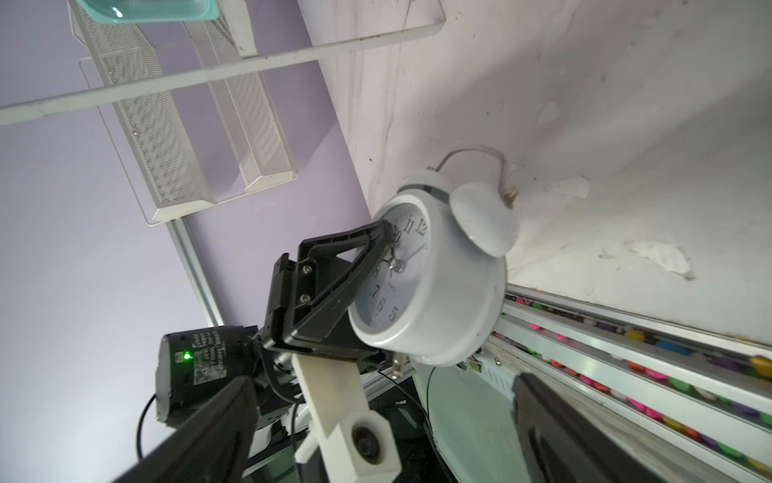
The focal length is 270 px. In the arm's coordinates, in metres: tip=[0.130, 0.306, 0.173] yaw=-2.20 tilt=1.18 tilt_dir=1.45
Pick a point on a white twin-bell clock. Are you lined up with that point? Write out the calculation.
White twin-bell clock: at (443, 318)
Going straight down, the gripper lands at: (675, 227)
Offset right in the image ≈ -0.014 m
Offset up in the image ≈ -0.010 m
Image right, in the arm's axes = (cos(yaw), sin(yaw)) = (cos(-2.20), sin(-2.20)) = (-0.589, -0.808)
Image up, in the arm's axes = (-sin(yaw), cos(yaw)) = (0.808, -0.589)
Move = offset right × image right + offset up × image up = -0.014 × (-0.589, -0.808) + (-0.010) × (0.808, -0.589) = (0.000, 0.017) m
New position = tip + move = (0.130, 0.306) + (0.000, 0.017) = (0.130, 0.323) m
Distance to move = √(0.000² + 0.017²) = 0.017 m
Lined up (within 0.02 m)? 0.017 < 0.02, so yes
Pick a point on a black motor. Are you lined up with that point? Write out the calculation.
Black motor: at (175, 388)
Going straight down, the gripper lands at: (675, 227)
Offset right in the image ≈ -0.071 m
Offset up in the image ≈ -0.093 m
Image right, in the arm's axes = (cos(yaw), sin(yaw)) = (cos(-2.20), sin(-2.20)) = (-0.589, -0.808)
Image up, in the arm's axes = (-sin(yaw), cos(yaw)) = (0.808, -0.589)
Move = offset right × image right + offset up × image up = -0.071 × (-0.589, -0.808) + (-0.093) × (0.808, -0.589) = (-0.033, 0.112) m
New position = tip + move = (0.130, 0.306) + (-0.033, 0.112) = (0.097, 0.418) m
Distance to move = √((-0.033)² + 0.112²) = 0.117 m
Lined up (within 0.02 m)? 0.117 ≥ 0.02, so no
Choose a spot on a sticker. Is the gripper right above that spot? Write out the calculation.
Sticker: at (208, 350)
Going straight down, the gripper lands at: (675, 227)
Offset right in the image ≈ -0.089 m
Offset up in the image ≈ -0.099 m
Image right, in the arm's axes = (cos(yaw), sin(yaw)) = (cos(-2.20), sin(-2.20)) = (-0.589, -0.808)
Image up, in the arm's axes = (-sin(yaw), cos(yaw)) = (0.808, -0.589)
Move = offset right × image right + offset up × image up = -0.089 × (-0.589, -0.808) + (-0.099) × (0.808, -0.589) = (-0.028, 0.130) m
New position = tip + move = (0.130, 0.306) + (-0.028, 0.130) = (0.102, 0.436) m
Distance to move = √((-0.028)² + 0.130²) = 0.133 m
Lined up (within 0.02 m)? 0.133 ≥ 0.02, so no
